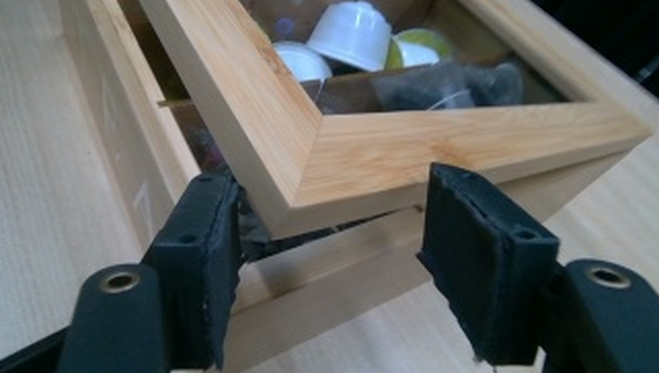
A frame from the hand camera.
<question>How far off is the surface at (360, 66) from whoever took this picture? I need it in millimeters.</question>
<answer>about 230 mm</answer>
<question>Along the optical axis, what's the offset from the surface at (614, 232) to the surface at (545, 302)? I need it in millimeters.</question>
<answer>about -242 mm</answer>
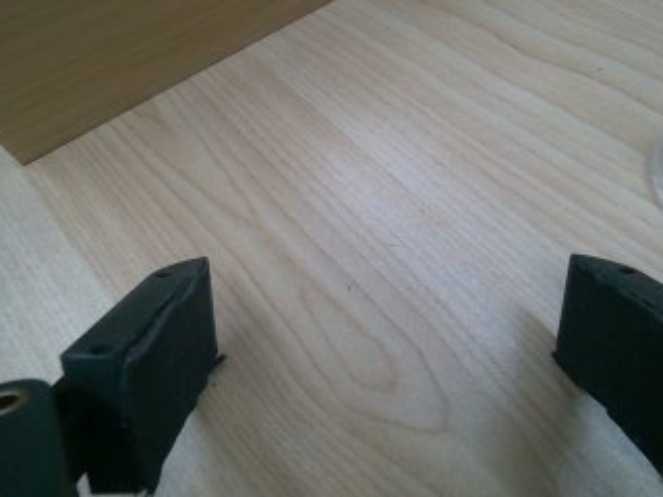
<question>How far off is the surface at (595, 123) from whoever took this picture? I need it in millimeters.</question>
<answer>about 131 mm</answer>
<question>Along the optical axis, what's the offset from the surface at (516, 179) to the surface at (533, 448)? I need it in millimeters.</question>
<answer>about -33 mm</answer>
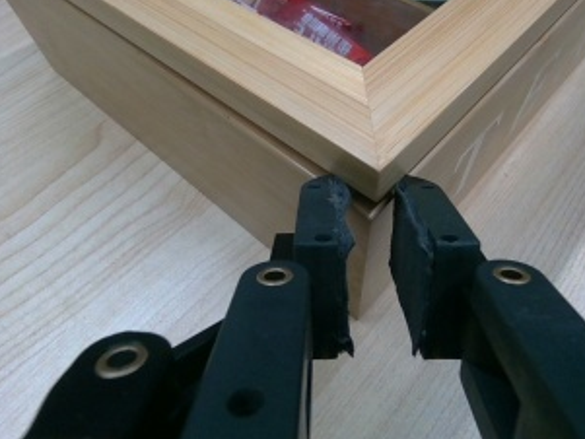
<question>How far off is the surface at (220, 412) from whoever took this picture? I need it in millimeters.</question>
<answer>about 49 mm</answer>
